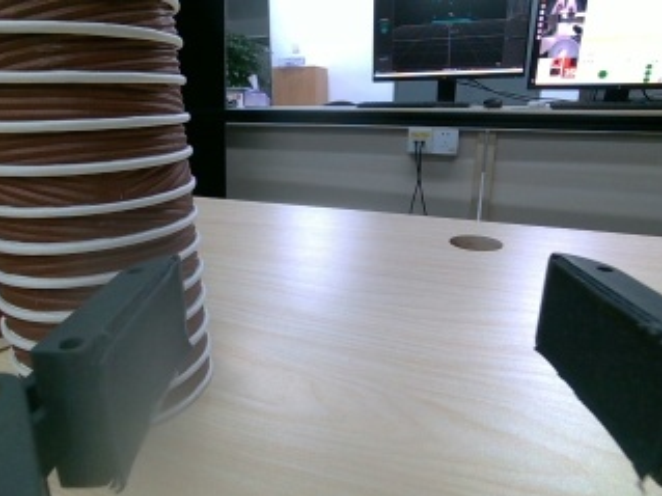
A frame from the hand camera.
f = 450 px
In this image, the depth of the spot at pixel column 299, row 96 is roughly 4.6 metres.
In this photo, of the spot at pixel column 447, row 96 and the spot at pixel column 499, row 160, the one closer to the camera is the spot at pixel column 499, row 160.
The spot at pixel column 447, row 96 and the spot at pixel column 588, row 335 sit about 2.0 metres from each other.
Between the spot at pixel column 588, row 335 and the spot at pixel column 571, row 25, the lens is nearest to the spot at pixel column 588, row 335.
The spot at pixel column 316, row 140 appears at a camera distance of 1.7 metres.
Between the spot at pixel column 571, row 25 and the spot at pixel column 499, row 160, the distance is 0.6 metres.
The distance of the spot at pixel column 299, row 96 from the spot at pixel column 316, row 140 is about 3.1 metres.
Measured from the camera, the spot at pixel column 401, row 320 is 0.3 metres away.
